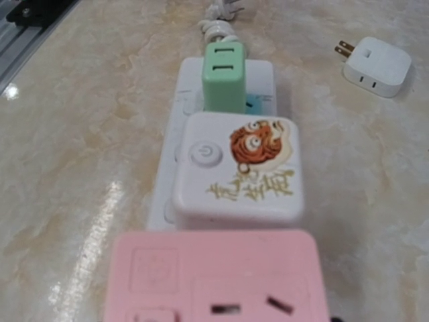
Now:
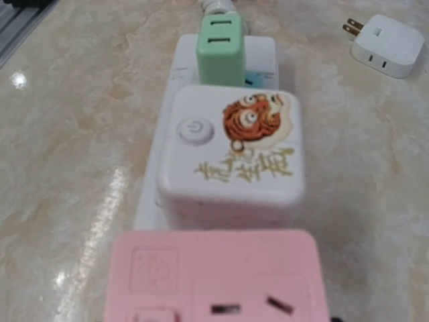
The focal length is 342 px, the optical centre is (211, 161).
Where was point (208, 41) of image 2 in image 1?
[213, 68]
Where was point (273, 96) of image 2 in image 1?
[274, 123]
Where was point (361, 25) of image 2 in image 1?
[352, 47]
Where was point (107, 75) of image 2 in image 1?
[112, 95]
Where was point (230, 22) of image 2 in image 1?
[233, 50]
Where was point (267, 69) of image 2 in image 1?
[266, 92]
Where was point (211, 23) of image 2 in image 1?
[215, 51]
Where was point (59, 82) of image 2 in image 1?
[66, 101]
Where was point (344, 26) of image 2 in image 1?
[336, 48]
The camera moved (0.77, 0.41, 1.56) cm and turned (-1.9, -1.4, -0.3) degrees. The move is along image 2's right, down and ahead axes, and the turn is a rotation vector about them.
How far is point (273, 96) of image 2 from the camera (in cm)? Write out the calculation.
Same point in image 1: (274, 123)
Lens distortion: small
Without the rotation = (274, 123) rotated by (1.9, 1.4, 0.3) degrees = (283, 112)
Shift in y = 112 - 96 = 16 px
Pixels from centre = 112 - 161 = -49 px
Depth = (focal length * move down - pixels from centre * move ahead) / shift = (342 * 0.41 - (-49) * 1.56) / 16 = (140.22 - (-76.44)) / 16 = 216.66 / 16 = 13.5 cm
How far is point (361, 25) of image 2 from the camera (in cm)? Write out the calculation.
Same point in image 1: (352, 47)
Lens distortion: too large to triangulate
Estimated depth ≈ 29.5 cm
